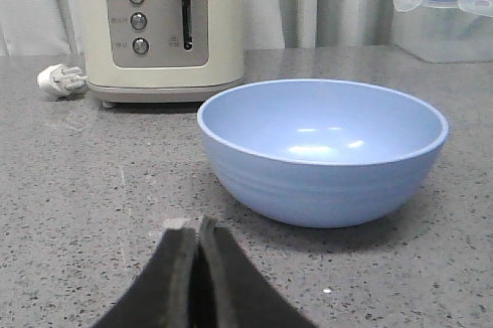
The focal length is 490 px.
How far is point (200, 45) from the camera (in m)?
0.421
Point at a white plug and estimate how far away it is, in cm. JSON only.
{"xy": [59, 80], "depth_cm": 48.6}
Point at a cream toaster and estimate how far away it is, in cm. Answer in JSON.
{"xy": [160, 12], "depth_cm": 40.8}
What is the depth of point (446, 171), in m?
0.333
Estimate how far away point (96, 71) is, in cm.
44.0
